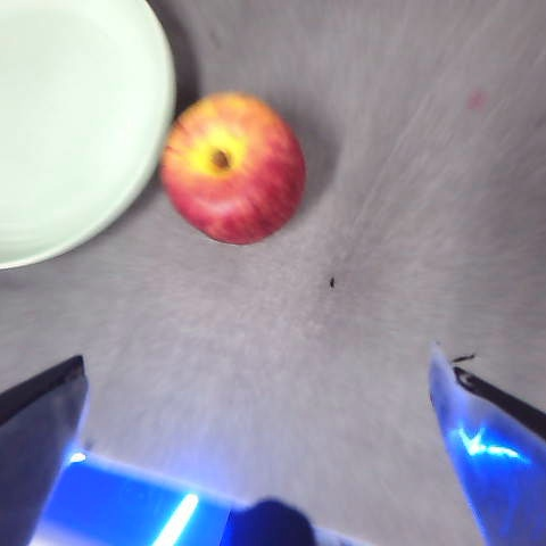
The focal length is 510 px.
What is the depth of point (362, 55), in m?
0.302
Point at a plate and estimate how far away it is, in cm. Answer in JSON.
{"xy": [16, 126], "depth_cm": 31.2}
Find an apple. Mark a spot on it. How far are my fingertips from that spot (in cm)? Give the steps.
Where the fingertips would meet: pixel (262, 370), depth ≈ 13.4 cm
Apple: pixel (233, 167), depth ≈ 23.8 cm
Ahead = object depth - fingertip depth = 23.8 - 13.4 = 10.4 cm
Right of the fingertips ≈ -1.3 cm
Down from the fingertips ≈ -7.4 cm
Total distance = √(ahead² + right² + down²) = √(10.4² + (-1.3)² + (-7.4)²) = 12.8 cm
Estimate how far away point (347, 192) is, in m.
0.293
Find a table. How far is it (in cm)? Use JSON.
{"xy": [402, 228], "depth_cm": 28.7}
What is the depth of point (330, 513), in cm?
27.2
